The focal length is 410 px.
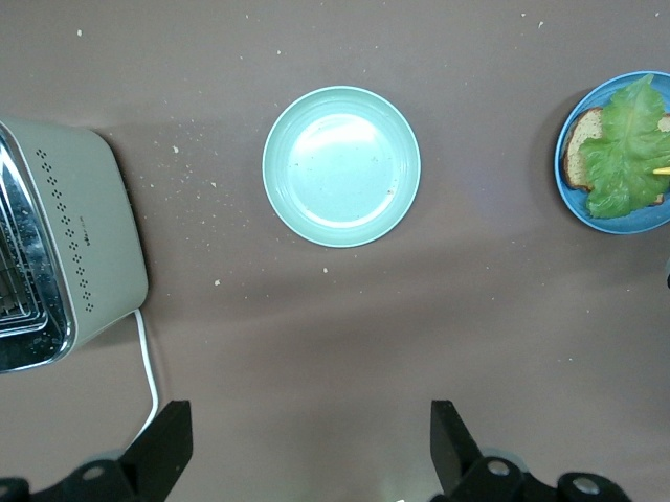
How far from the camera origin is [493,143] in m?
0.52

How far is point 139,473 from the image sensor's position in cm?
11.3

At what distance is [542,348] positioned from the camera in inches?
22.75

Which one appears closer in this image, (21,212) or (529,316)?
(21,212)

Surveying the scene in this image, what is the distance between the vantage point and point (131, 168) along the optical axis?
532mm

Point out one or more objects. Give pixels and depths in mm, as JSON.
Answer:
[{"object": "blue plate", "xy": [572, 204], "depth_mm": 520}, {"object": "toaster", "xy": [64, 242], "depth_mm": 392}]

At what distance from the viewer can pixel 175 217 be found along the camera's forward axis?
54.4 centimetres

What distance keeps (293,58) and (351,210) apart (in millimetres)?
204

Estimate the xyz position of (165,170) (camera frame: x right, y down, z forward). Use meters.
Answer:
(-0.227, -0.111, 0.532)

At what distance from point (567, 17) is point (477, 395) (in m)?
0.52

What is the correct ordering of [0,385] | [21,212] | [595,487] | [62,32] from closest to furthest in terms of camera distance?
[595,487] → [21,212] → [62,32] → [0,385]

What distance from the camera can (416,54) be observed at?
1.647ft

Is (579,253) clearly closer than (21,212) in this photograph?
No

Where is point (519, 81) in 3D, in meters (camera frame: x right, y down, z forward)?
(0.229, -0.220, 0.508)

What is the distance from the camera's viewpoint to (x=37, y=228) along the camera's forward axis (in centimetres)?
36.8

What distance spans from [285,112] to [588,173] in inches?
15.06

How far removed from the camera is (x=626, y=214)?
51.2 centimetres

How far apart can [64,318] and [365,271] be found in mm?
349
